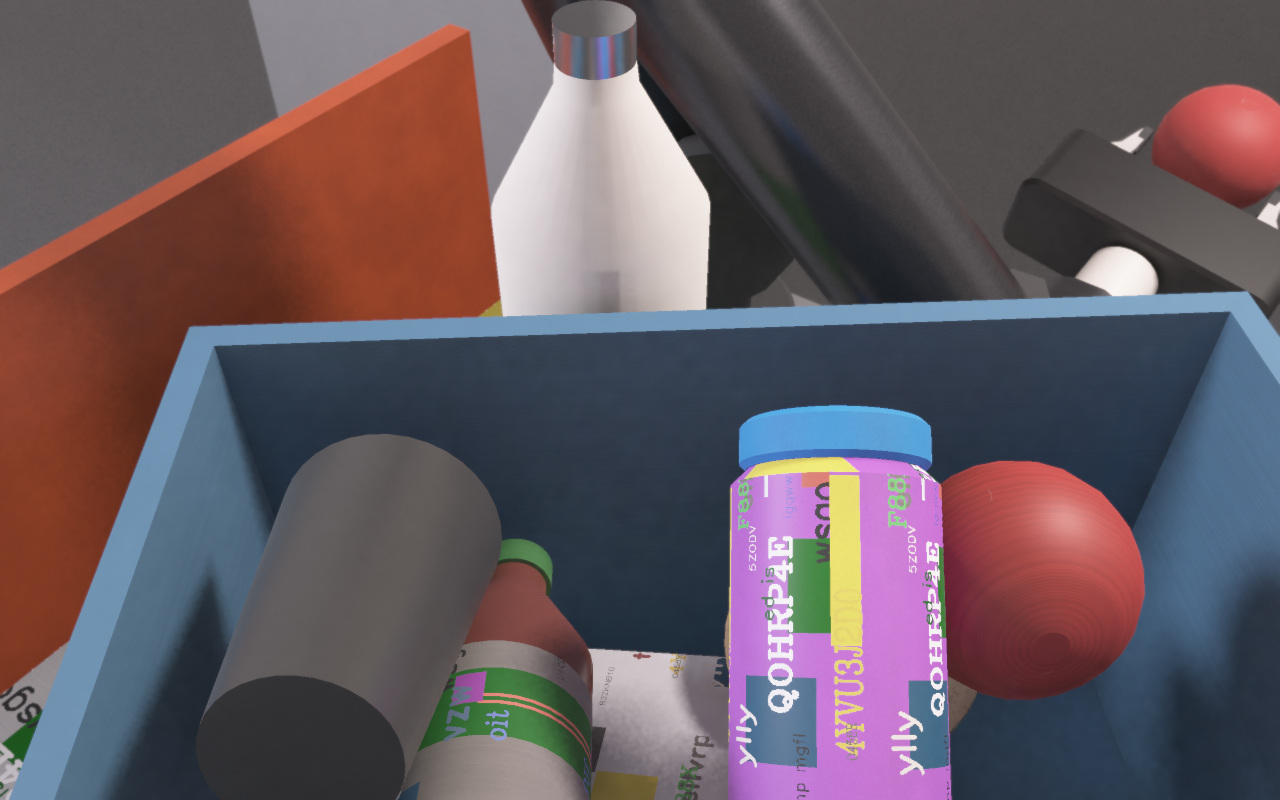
less depth (the spot at <867, 558> vs the bottle at <512, 698>) = The spot at <867, 558>
camera depth of the spot at <844, 757> = 30 cm
shallower of the spot at <858, 683> and the spot at <1131, 68> = The spot at <858, 683>
camera range to the jar at <837, 610> = 31 cm
the cup at <350, 624> to the spot at <1, 76> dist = 319 cm
the spot at <467, 384> to the cup at <350, 624> depth separation = 13 cm
the spot at <1, 76> distance to camera = 293 cm
